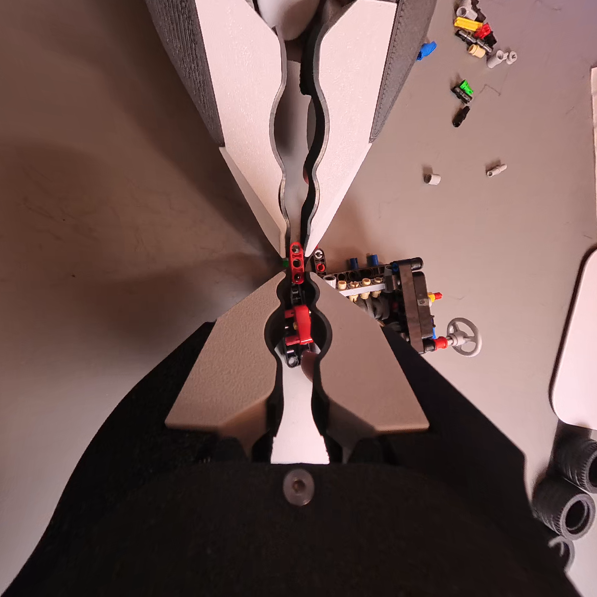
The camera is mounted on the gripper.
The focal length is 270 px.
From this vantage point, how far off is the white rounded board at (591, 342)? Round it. It's 0.25 meters away.
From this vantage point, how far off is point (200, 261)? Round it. It's 0.17 meters away.
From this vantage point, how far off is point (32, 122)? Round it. It's 0.15 meters away.
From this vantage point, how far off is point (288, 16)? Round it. It's 0.10 meters away.
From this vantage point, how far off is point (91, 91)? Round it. It's 0.15 meters away.
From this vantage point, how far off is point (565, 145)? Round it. It's 0.23 meters away.
